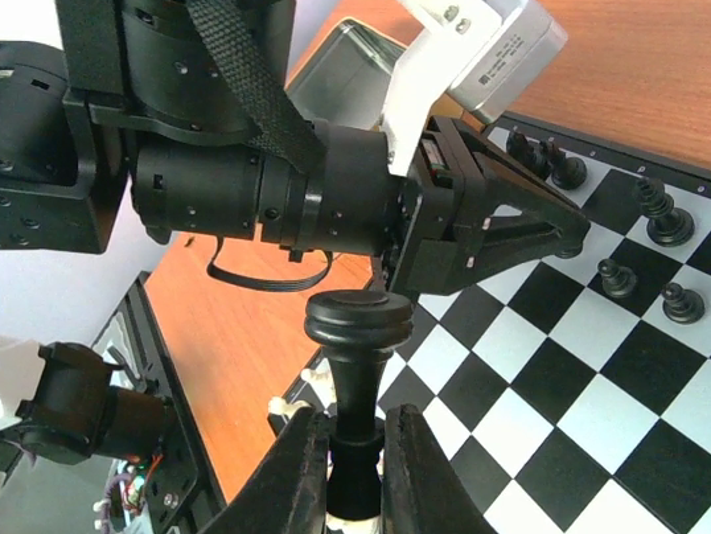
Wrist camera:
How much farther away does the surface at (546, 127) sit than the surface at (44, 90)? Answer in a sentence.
The surface at (546, 127) is farther from the camera than the surface at (44, 90) by 0.132 m.

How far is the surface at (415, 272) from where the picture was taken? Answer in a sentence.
The camera sees the surface at (415, 272) at a depth of 0.205 m.

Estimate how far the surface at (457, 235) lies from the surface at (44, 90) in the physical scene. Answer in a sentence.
The distance from the surface at (44, 90) to the surface at (457, 235) is 0.168 m.

